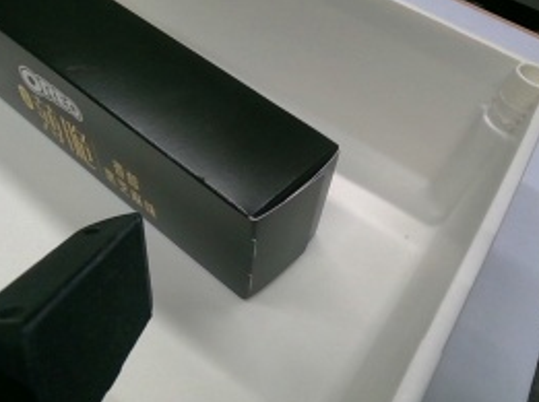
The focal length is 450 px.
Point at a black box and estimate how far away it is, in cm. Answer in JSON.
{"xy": [143, 124], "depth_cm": 15.3}
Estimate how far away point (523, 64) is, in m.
0.185
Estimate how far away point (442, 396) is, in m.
0.173
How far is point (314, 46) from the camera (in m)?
0.233
